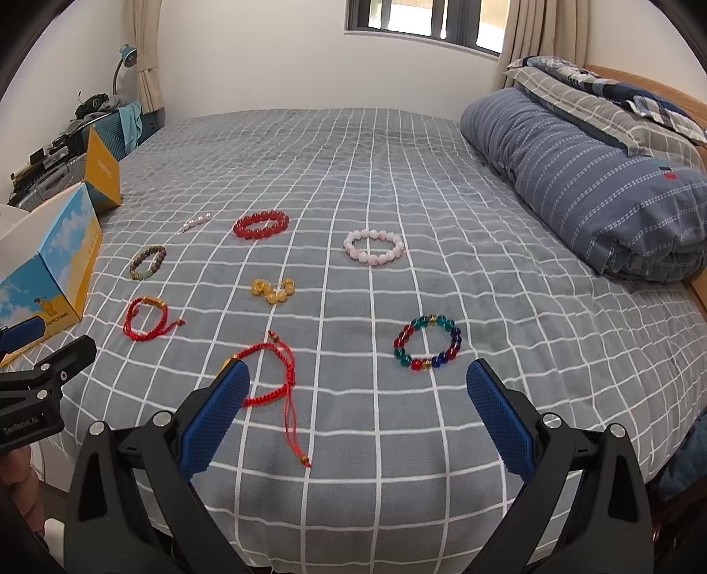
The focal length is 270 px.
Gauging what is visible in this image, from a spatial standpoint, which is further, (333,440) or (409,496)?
(333,440)

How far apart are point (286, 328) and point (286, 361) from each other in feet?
0.13

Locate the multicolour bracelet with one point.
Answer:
[427, 342]

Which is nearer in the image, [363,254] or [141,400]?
[141,400]

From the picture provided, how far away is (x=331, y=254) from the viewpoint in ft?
1.08

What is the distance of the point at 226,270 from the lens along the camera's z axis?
29.2cm

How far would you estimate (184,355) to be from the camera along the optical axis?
205 millimetres

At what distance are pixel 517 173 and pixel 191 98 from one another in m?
1.48

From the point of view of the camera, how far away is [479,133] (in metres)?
0.73

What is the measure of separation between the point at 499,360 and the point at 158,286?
39.1 centimetres

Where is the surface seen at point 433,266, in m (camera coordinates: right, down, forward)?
(0.089, -0.026, 0.326)

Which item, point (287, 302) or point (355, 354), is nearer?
point (355, 354)

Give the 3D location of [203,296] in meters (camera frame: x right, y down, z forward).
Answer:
(-0.170, 0.010, 0.260)

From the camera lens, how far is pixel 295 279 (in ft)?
0.96

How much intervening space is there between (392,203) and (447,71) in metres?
0.97

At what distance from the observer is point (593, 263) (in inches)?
12.67

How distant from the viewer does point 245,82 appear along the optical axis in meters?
0.92

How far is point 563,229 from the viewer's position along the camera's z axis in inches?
14.94
